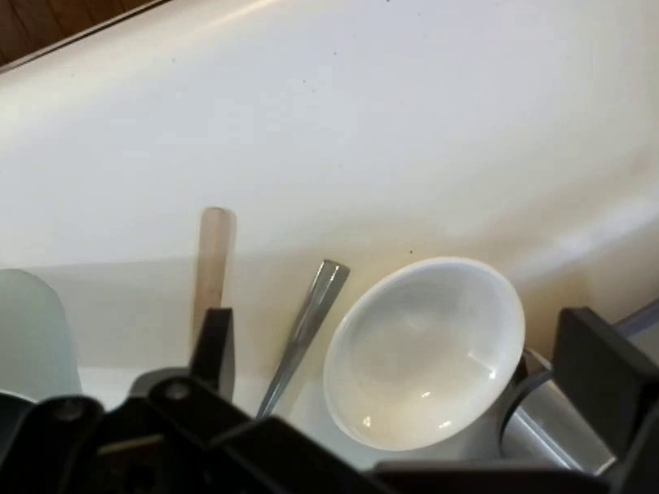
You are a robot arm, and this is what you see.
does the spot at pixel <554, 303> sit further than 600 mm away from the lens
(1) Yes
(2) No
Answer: 2
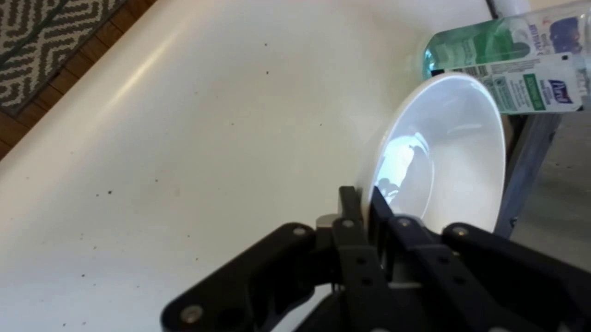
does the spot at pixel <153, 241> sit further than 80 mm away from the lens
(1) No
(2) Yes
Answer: 2
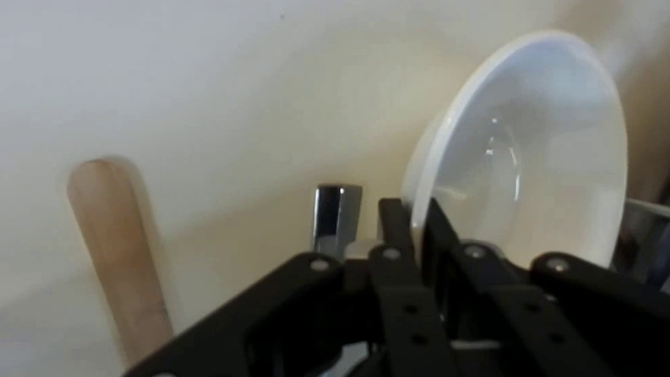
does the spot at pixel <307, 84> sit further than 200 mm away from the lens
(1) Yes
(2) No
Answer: 2
